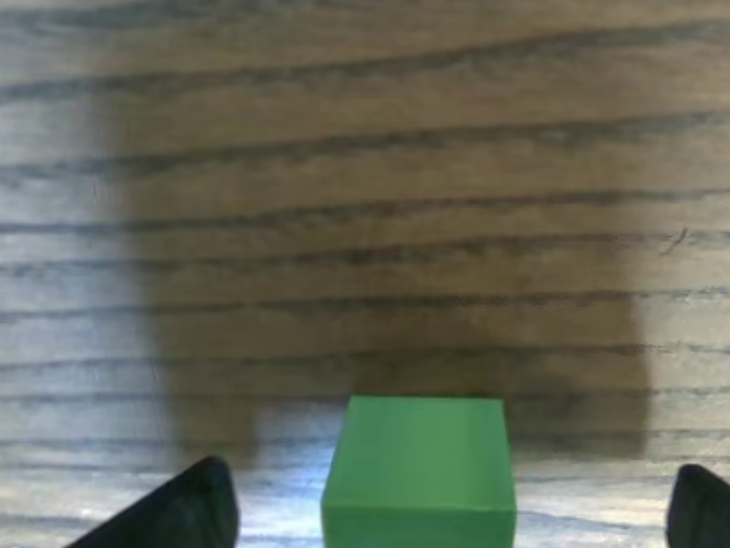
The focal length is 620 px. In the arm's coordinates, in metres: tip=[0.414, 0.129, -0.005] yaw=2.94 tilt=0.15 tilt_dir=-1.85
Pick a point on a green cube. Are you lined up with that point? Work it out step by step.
Green cube: at (420, 498)
Spot straight below the gripper: (450, 495)
Error right in the image ~ -0.005 m
Error up in the image ~ 0.009 m
Image right, in the arm's axes = (cos(yaw), sin(yaw)) = (cos(2.94), sin(2.94)) = (-0.980, 0.200)
Image up, in the arm's axes = (-sin(yaw), cos(yaw)) = (-0.200, -0.980)
Move = error right * image right + error up * image up = -0.005 * (-0.980, 0.200) + 0.009 * (-0.200, -0.980) = (0.003, -0.010) m
New position = tip + move = (0.414, 0.129) + (0.003, -0.010) = (0.417, 0.119) m
Distance to move = sqrt(0.003**2 + (-0.010)**2) = 0.010 m
Lined up (within 0.02 m)? 0.010 < 0.02, so yes
